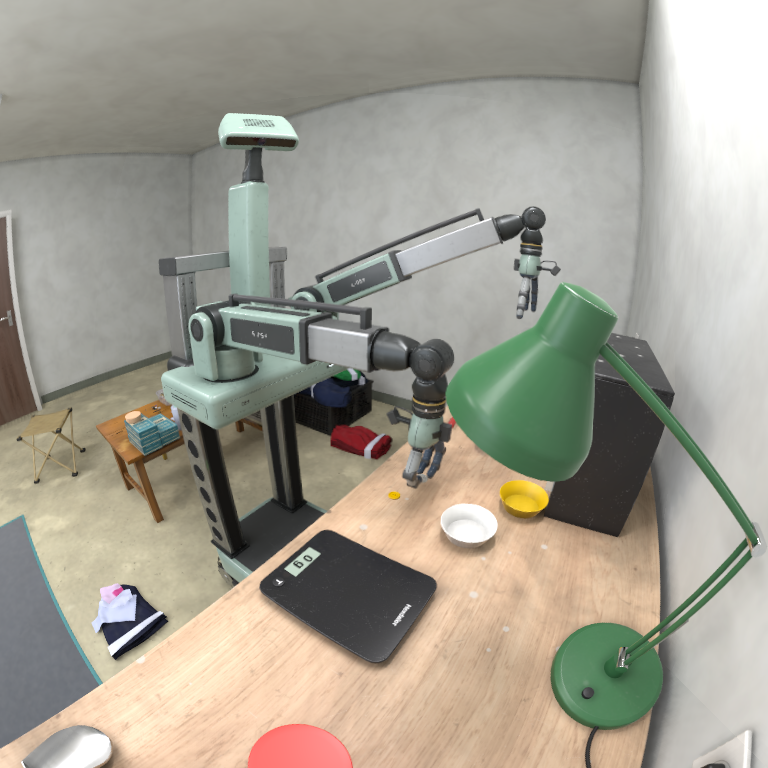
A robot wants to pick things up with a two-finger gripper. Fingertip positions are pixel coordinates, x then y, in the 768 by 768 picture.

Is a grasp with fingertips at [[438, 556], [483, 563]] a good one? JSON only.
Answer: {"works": false, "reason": "misses"}

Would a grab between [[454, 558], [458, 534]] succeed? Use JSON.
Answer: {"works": true}

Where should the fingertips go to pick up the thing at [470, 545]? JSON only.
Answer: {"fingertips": [[441, 542], [484, 548]]}

